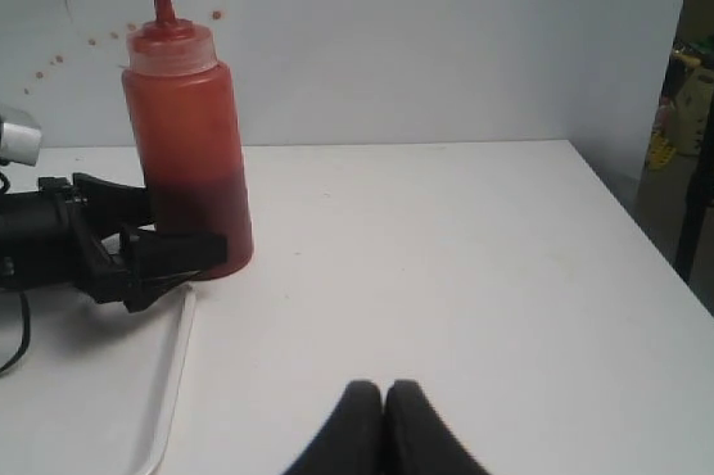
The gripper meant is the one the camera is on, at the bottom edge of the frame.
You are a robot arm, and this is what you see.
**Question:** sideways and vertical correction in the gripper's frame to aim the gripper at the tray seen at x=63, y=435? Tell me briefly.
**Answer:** You'd move 16.7 cm left and 12.5 cm down.

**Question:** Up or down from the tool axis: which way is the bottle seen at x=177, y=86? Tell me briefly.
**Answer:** It's up in the gripper's frame.

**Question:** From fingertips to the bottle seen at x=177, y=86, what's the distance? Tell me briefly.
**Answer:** Approximately 36.2 cm.

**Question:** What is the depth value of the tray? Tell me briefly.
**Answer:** The camera is 34.5 cm from the tray.

